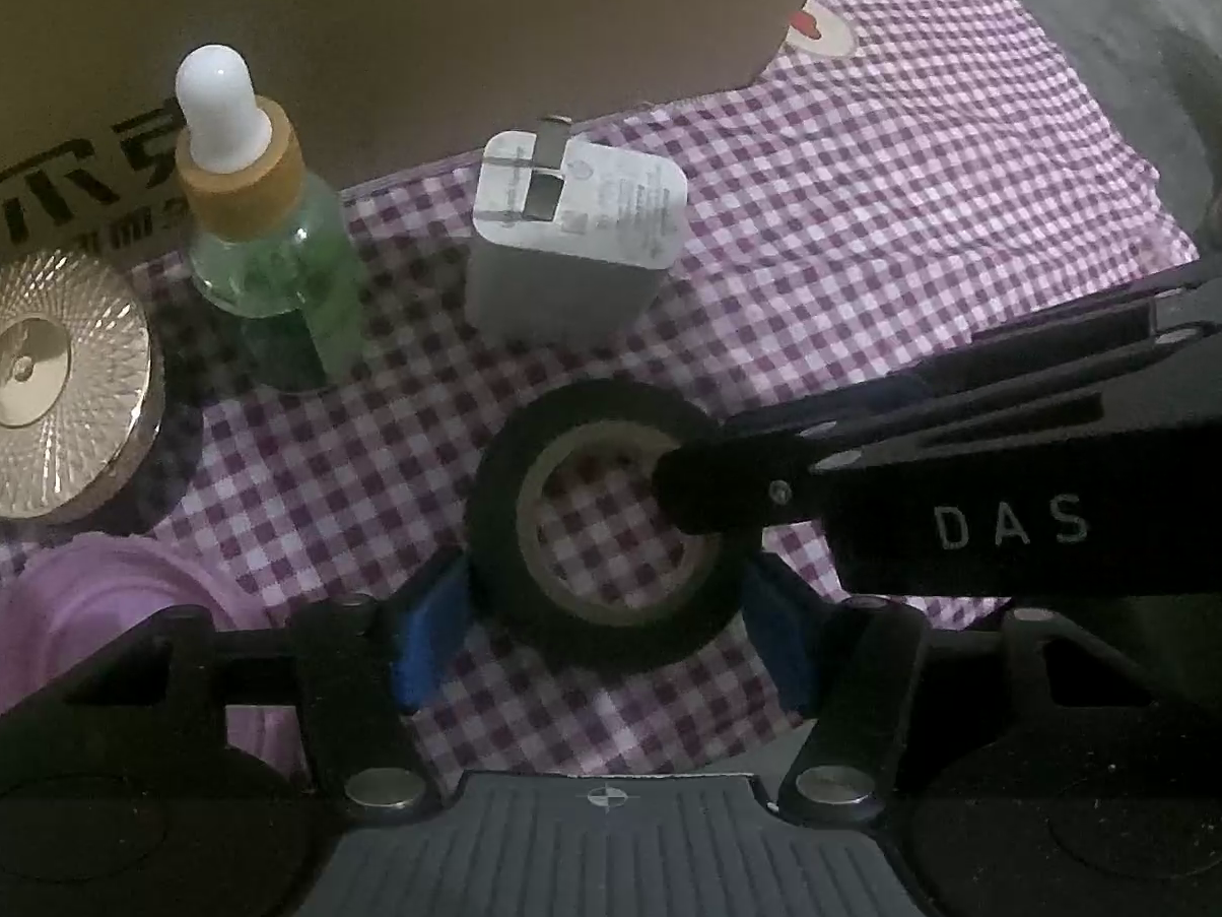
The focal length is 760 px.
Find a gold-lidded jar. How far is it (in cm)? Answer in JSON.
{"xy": [41, 400], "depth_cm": 11.3}
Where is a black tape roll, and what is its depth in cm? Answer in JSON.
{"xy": [507, 532], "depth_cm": 15.5}
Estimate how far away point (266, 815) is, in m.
0.052
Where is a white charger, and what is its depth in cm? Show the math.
Pixel: (568, 258)
Opposite edges: (471, 223), (684, 243)
Size in the image = √((684 - 471)² + (243 - 223)²) = 214 px
Physical size ≈ 4.2 cm
Depth = focal length · physical size / size in the image = 760 · 4.2 / 214 = 14.9 cm
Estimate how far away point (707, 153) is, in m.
0.216
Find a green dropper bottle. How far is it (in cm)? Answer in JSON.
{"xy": [274, 268], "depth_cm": 11.7}
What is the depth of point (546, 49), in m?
0.170
